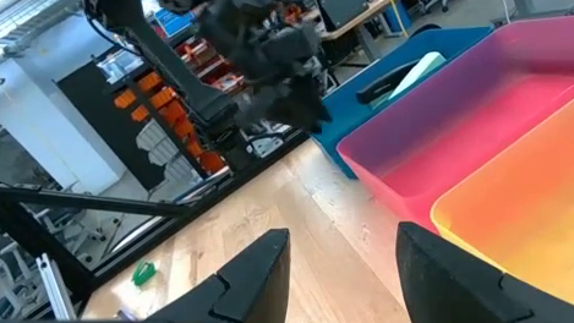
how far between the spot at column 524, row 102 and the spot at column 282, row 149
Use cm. About 41.1 centimeters, straight-line.
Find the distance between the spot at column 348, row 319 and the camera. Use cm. The depth is 31.1 centimeters.
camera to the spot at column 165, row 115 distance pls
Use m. Close to 2.697 meters.
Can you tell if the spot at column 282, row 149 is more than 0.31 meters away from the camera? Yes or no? yes
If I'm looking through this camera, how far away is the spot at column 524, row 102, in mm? 421 millimeters or so.
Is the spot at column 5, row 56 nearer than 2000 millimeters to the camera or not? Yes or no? no
